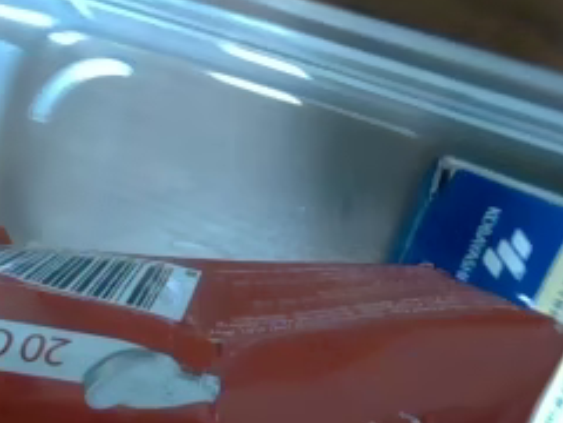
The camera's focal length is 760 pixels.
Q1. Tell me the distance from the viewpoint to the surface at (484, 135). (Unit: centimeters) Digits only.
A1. 20.4

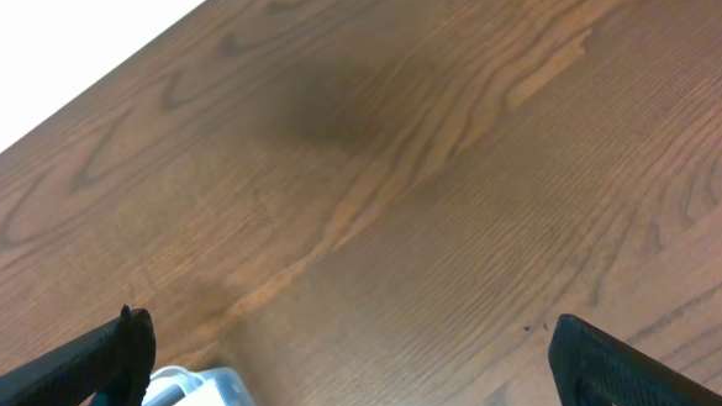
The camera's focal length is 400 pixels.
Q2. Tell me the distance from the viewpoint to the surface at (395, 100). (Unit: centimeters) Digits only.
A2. 41.6

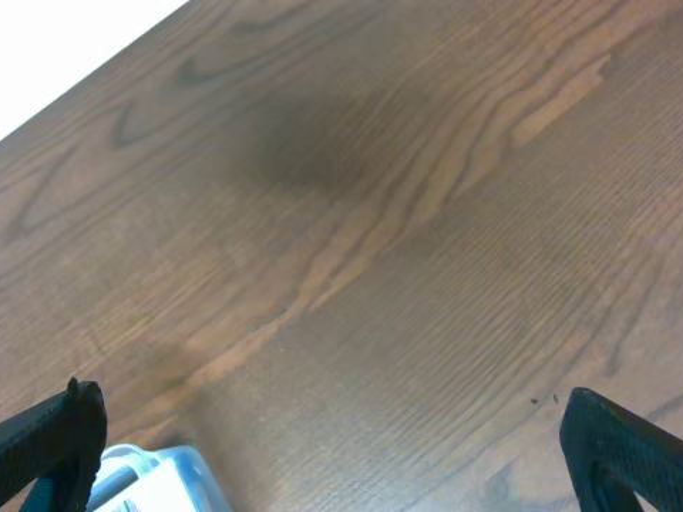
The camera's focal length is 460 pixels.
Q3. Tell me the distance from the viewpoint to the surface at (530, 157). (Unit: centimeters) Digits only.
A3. 39.1

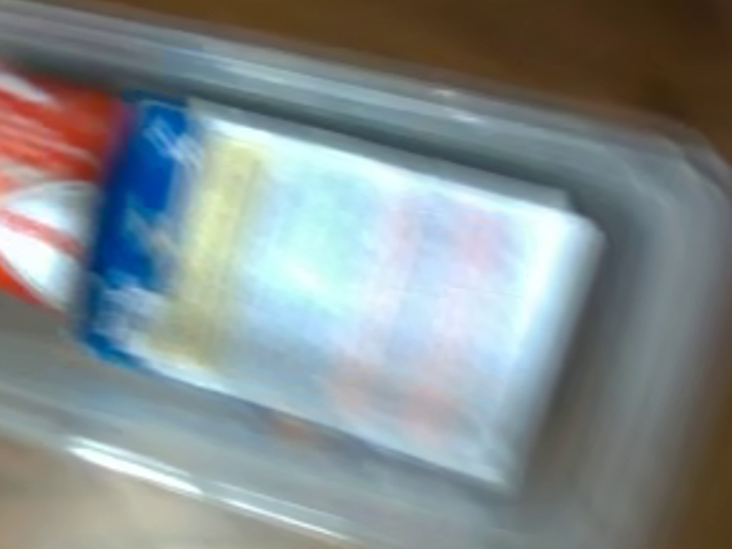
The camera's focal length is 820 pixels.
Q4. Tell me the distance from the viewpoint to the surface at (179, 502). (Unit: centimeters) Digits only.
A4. 34.1

